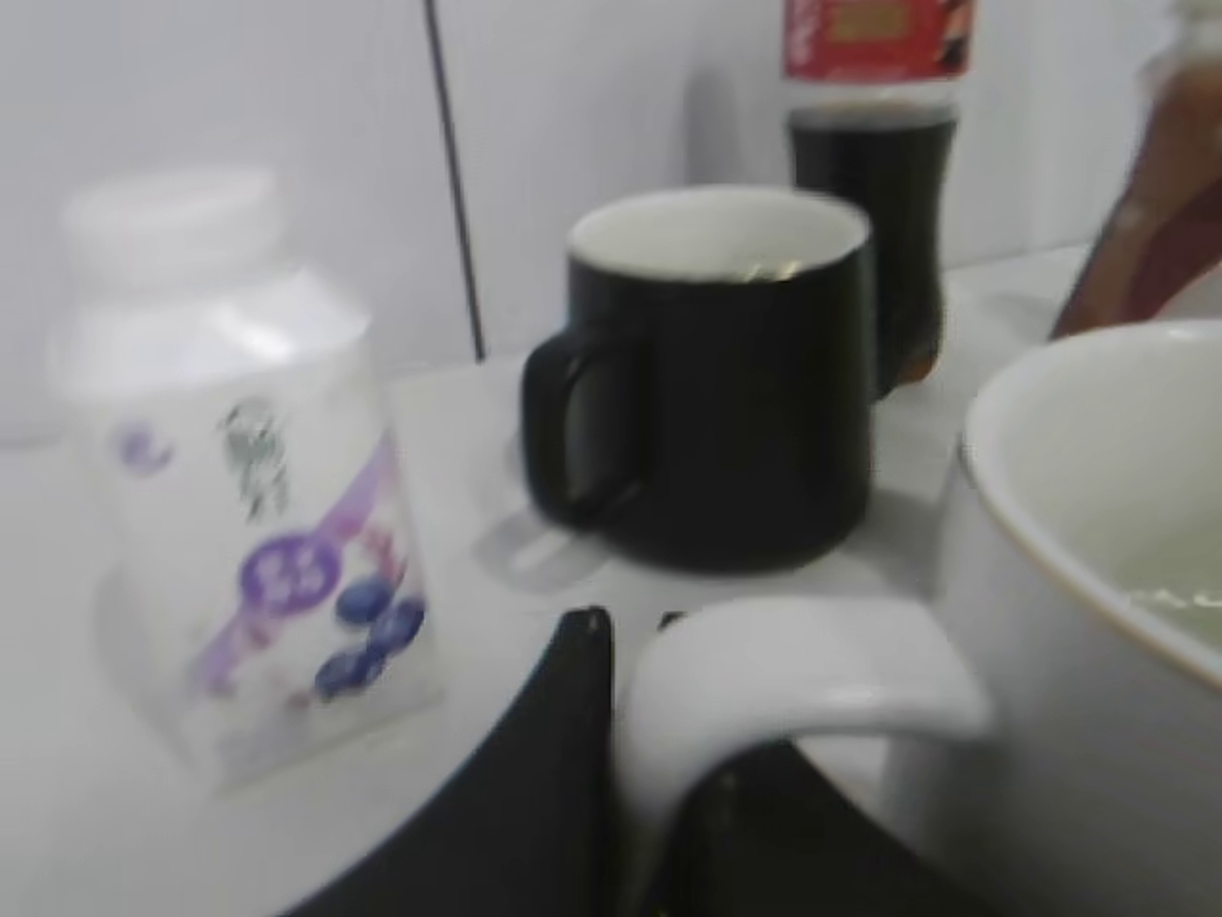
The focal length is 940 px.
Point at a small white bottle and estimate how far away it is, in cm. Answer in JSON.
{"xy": [214, 371], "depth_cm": 16.3}
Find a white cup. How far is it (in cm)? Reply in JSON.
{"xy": [1051, 715], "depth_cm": 7.2}
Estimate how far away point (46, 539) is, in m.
0.282
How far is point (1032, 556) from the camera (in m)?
0.072
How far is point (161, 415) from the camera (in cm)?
16.0
